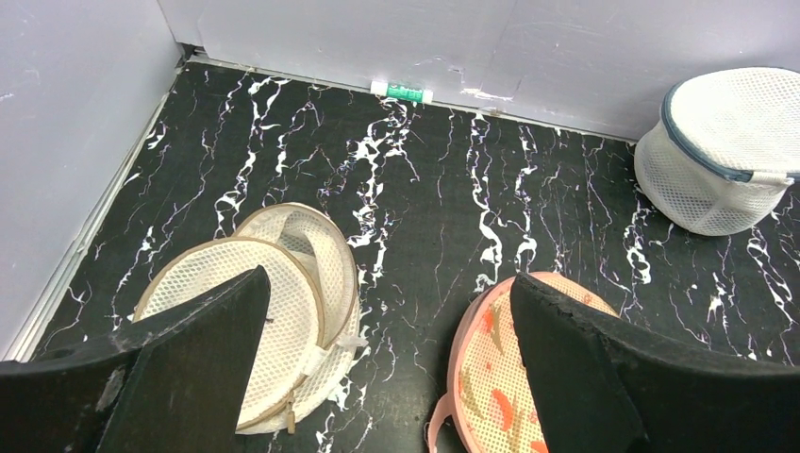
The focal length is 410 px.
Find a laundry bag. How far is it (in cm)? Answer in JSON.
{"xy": [718, 153], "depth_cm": 38.5}
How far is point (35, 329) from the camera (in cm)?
34.9
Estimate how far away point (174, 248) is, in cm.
39.4
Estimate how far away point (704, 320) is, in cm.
42.4
